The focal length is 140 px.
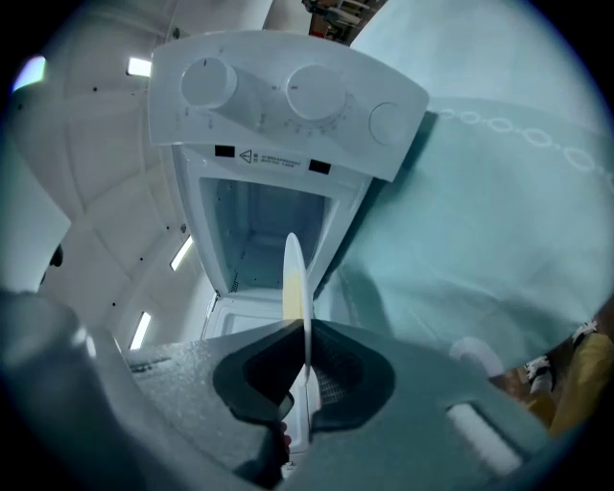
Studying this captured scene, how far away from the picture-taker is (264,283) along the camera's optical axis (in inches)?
14.67

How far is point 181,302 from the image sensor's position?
2.715m

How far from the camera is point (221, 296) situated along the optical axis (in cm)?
31.7

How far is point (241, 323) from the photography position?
0.290 metres

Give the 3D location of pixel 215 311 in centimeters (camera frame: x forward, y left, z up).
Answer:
(29.4, 22.0, -15.2)

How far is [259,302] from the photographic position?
335 millimetres

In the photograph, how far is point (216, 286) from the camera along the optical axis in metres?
0.304

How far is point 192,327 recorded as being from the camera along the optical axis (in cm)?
244.6

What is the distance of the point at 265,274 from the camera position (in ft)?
1.299

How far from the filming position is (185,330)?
2.354 metres
